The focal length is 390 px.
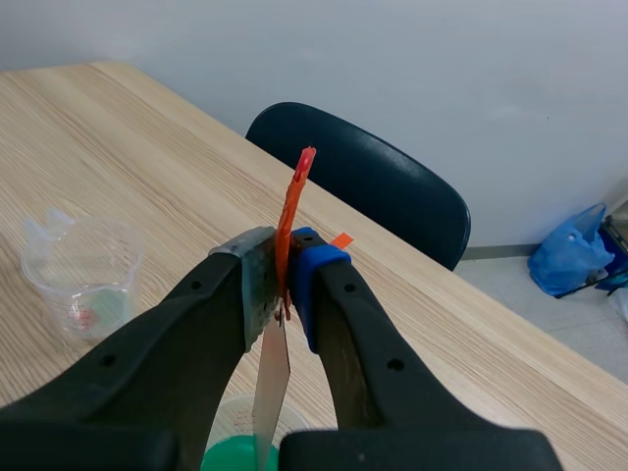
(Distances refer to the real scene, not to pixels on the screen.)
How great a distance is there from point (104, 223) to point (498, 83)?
1124 millimetres

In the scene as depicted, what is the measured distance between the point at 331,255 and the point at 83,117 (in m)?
0.703

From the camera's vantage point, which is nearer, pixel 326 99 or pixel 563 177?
pixel 326 99

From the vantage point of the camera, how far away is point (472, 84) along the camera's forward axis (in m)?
1.093

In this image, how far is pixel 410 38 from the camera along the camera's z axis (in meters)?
0.949

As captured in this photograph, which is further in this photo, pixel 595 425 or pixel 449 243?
pixel 449 243

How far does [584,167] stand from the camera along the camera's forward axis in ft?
4.859

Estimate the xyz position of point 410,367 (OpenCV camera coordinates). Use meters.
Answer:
(0.015, 0.022, 0.063)

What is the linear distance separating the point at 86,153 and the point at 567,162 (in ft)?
5.118

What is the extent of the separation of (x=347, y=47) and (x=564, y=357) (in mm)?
792

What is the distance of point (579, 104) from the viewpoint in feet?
4.085

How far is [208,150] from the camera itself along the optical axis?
0.651m

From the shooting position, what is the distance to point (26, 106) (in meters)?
0.624

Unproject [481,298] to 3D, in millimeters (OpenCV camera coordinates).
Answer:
(227, 92, 538)

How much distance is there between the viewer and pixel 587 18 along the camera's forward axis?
40.53 inches

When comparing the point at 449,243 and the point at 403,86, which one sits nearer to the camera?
the point at 449,243

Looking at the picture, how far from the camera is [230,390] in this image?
0.363 metres

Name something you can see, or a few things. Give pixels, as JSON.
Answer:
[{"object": "clip", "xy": [293, 201]}, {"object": "strip", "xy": [272, 393]}, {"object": "green beaker", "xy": [235, 447]}]
